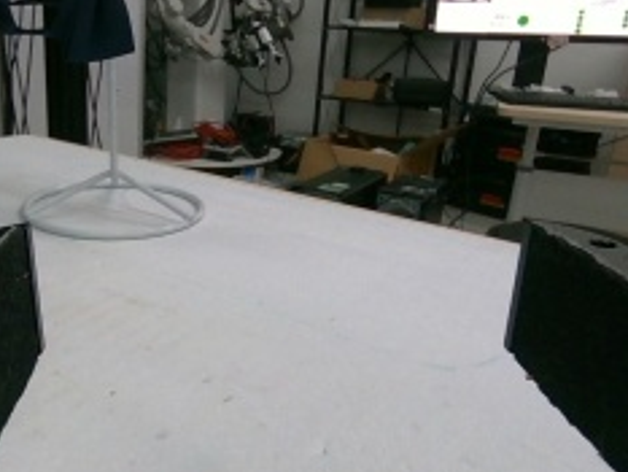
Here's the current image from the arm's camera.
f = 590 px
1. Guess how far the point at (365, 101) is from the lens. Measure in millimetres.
~3170 mm
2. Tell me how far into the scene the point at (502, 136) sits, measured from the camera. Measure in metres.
~2.78 m
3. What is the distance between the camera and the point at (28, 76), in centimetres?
~144 cm
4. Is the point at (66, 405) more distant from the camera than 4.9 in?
yep
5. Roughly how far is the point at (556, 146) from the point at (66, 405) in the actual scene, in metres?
~2.64 m
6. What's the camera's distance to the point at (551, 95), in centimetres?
~156 cm
